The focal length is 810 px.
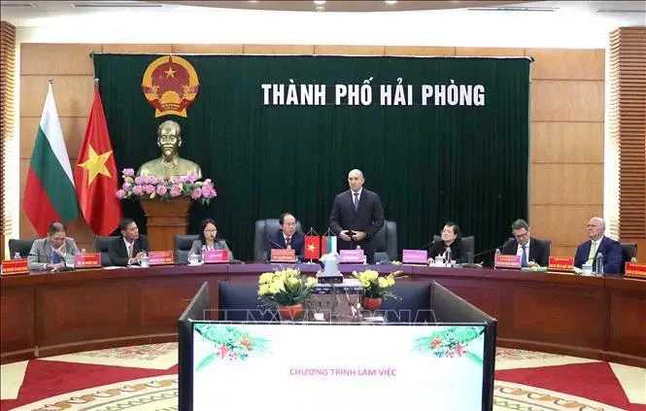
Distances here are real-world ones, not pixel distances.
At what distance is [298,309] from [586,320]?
11.3ft

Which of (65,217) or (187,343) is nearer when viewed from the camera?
(187,343)

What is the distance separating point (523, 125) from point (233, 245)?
3932 mm

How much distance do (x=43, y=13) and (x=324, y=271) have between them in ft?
18.6

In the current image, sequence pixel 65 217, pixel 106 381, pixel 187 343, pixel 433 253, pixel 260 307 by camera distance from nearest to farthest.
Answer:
1. pixel 187 343
2. pixel 260 307
3. pixel 106 381
4. pixel 433 253
5. pixel 65 217

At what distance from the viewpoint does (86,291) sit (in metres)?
7.02

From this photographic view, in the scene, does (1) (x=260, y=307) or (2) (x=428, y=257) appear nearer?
(1) (x=260, y=307)

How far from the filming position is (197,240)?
802 cm

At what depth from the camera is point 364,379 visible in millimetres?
3516

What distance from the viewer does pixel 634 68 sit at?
9898 millimetres

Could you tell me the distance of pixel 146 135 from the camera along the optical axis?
1004cm

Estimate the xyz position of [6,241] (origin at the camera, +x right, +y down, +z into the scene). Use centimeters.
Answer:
(-388, 44, 998)

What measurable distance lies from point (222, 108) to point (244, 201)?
1189 millimetres

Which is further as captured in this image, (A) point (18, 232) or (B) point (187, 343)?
(A) point (18, 232)

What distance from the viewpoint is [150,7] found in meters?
8.94

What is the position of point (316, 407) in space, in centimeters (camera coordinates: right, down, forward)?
(-3, 87, 352)

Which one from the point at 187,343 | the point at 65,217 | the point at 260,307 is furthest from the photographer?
the point at 65,217

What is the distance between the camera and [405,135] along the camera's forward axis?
1023 centimetres

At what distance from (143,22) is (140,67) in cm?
54

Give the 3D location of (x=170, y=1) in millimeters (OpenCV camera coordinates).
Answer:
(-943, -1262, 5035)

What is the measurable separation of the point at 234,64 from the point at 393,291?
18.0ft

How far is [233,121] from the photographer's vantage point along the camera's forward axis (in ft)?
33.3

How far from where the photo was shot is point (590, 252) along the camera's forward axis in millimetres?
7395
